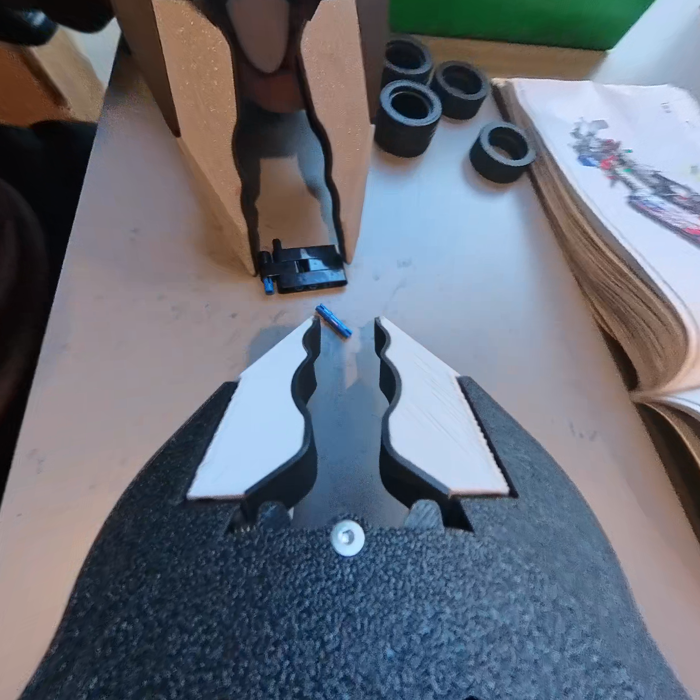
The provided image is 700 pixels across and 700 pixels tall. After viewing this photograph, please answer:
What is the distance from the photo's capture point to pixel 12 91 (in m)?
0.57

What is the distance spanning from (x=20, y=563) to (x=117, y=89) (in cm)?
26.3

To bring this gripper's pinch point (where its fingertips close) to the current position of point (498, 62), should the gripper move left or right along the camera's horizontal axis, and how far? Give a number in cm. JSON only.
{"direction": "right", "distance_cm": 12.9}

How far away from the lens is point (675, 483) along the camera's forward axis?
0.16 metres

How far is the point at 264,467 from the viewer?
0.221 feet

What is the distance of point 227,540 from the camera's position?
51mm

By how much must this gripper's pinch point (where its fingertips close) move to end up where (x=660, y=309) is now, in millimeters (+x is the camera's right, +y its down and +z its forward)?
(163, -7, 1)

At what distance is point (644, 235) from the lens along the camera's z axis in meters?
0.17

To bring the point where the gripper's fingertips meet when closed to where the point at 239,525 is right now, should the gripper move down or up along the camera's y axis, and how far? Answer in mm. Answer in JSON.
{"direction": "down", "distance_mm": 50}

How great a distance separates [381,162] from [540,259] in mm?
126

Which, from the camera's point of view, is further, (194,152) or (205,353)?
(205,353)

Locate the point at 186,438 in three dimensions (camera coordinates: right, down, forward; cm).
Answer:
(-4.2, 2.2, 7.4)

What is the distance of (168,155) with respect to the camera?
0.18 metres

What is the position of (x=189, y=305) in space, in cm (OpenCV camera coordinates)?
(-8.4, -2.4, 15.5)

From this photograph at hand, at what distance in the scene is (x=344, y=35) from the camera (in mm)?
117

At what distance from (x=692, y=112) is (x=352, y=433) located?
1.352ft

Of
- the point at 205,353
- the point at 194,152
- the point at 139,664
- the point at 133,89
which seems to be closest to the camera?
the point at 139,664

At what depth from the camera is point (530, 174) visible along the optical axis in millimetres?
220

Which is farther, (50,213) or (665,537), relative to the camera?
(50,213)

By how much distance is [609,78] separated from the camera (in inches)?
10.67

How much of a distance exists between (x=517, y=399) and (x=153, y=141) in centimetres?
26.7

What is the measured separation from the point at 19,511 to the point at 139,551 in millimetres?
121

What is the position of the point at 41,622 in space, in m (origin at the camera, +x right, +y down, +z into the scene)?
(-0.116, 0.103, 0.111)

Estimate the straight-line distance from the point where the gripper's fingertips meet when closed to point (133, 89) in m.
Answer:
0.21

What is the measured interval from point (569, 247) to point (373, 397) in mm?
170

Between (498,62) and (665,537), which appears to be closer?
(665,537)

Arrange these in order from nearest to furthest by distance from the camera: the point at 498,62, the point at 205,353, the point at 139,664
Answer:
the point at 139,664
the point at 205,353
the point at 498,62
